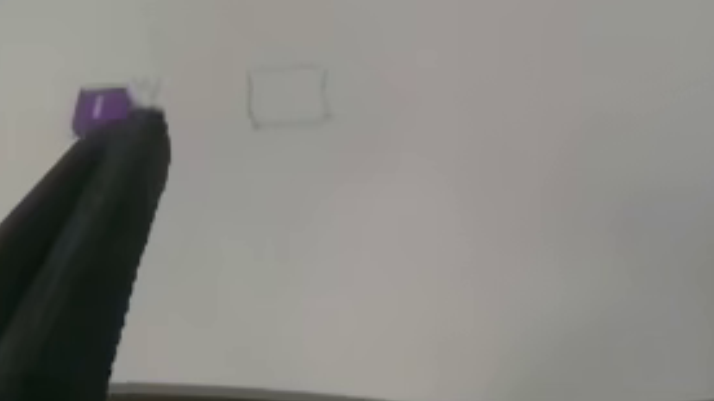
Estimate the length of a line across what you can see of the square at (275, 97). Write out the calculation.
Real span: about 4.9 cm
Edge pixels: (248, 99), (326, 94)
Span in the image = sqrt((326 - 248)^2 + (99 - 94)^2) = 78 px
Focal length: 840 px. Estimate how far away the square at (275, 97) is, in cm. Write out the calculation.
Distance from the camera = focal length * real span / span in the image = 840 * 4.9 / 78 = 52.8 cm
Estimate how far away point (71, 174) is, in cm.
10.4
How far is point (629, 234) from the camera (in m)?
0.450
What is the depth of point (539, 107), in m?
0.505
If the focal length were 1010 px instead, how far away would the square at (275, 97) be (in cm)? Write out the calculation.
Distance from the camera = focal length * real span / span in the image = 1010 * 4.9 / 78 = 63.4 cm
